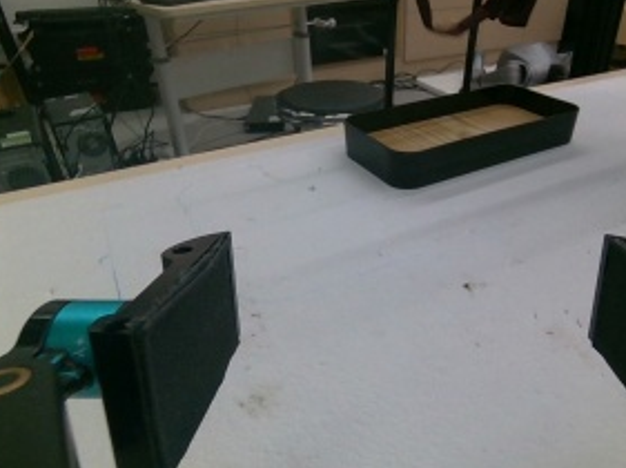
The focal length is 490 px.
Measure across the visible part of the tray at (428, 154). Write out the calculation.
Physical size ≈ 20.1 cm
Edge pixels: (351, 158), (575, 112)
Apparent size = √((575 − 351)² + (158 − 112)²) = 229 px
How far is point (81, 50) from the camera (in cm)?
234.3
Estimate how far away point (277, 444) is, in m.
0.191
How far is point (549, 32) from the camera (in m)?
3.301
